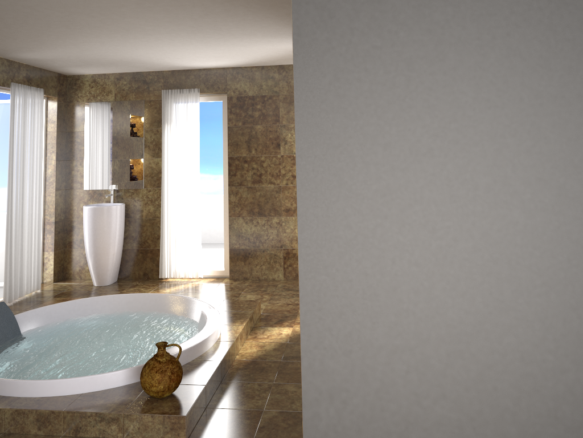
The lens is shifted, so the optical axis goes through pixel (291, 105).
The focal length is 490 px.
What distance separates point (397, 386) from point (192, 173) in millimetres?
4355

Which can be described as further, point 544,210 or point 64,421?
point 64,421

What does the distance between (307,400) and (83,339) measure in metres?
2.58

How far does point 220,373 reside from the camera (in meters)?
3.12

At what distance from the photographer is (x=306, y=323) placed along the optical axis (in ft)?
6.12

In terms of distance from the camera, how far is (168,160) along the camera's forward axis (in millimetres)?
5909

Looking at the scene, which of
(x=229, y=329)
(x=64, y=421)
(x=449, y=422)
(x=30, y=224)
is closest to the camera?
(x=449, y=422)

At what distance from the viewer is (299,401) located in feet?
9.39

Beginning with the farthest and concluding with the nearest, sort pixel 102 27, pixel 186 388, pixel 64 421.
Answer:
pixel 102 27 → pixel 186 388 → pixel 64 421

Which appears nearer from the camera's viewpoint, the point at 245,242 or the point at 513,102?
the point at 513,102

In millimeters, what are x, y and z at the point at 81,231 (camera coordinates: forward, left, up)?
(6004, 2567, -1530)

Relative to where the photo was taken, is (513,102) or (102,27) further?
(102,27)

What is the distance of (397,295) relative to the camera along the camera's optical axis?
1832mm

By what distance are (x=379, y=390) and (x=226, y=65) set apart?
14.7 feet

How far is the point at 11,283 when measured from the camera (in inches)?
196

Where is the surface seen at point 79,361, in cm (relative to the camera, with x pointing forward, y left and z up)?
(330, 142, -171)

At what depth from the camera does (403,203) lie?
6.10 feet

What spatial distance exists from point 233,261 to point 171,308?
1471 mm

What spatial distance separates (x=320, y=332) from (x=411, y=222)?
536 millimetres

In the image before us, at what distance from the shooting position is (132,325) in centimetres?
401

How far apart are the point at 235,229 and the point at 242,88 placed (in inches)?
65.4

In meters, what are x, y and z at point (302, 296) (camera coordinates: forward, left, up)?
(1.88, -0.04, -0.73)

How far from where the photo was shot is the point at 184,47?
4.83m
